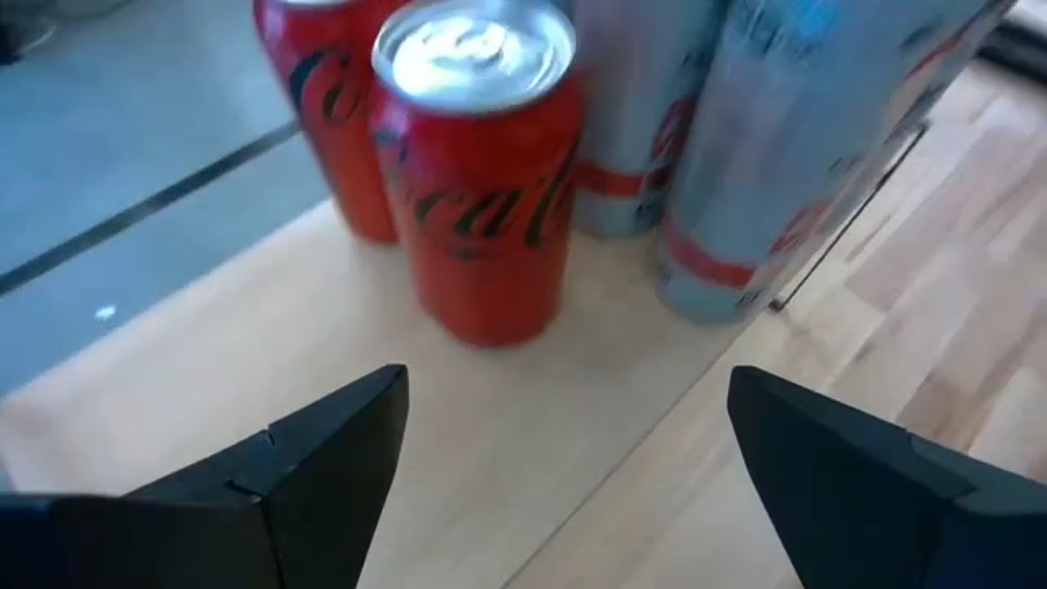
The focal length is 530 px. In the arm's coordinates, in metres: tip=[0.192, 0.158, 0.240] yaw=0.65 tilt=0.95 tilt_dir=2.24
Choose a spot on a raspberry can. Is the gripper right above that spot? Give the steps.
Raspberry can: at (645, 40)
Going straight down, the gripper lands at: (561, 513)
Error right in the picture ≈ 0.028 m
Error up in the picture ≈ 0.121 m
Picture right, in the arm's axes = (cos(yaw), sin(yaw)) = (cos(0.65), sin(0.65)) = (0.796, 0.605)
Picture up, in the arm's axes = (-sin(yaw), cos(yaw)) = (-0.605, 0.796)
Move = error right × picture right + error up × picture up = 0.028 × (0.796, 0.605) + 0.121 × (-0.605, 0.796) = (-0.051, 0.113) m
Goal = tip + move = (0.192, 0.158) + (-0.051, 0.113) = (0.141, 0.271) m
Distance to move = √((-0.051)² + 0.113²) = 0.124 m
Lined up (within 0.02 m)? 0.124 ≥ 0.02, so no
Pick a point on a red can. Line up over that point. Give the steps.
Red can: at (478, 98)
Going straight down, the gripper lands at: (561, 513)
Error right in the picture ≈ -0.022 m
Error up in the picture ≈ 0.070 m
Picture right, in the arm's axes = (cos(yaw), sin(yaw)) = (cos(0.65), sin(0.65)) = (0.796, 0.605)
Picture up, in the arm's axes = (-sin(yaw), cos(yaw)) = (-0.605, 0.796)
Move = error right × picture right + error up × picture up = -0.022 × (0.796, 0.605) + 0.070 × (-0.605, 0.796) = (-0.060, 0.042) m
Goal = tip + move = (0.192, 0.158) + (-0.060, 0.042) = (0.132, 0.200) m
Distance to move = √((-0.060)² + 0.042²) = 0.073 m
Lined up already (within 0.02 m)? 0.073 ≥ 0.02, so no
